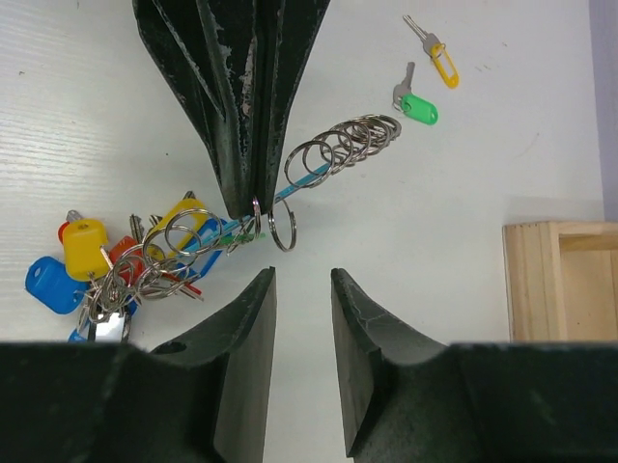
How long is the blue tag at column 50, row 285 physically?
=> Around 3.3 cm long.
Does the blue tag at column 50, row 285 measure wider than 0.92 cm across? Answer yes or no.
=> yes
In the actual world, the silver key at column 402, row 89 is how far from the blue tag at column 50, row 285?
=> Straight line: 32.5 cm.
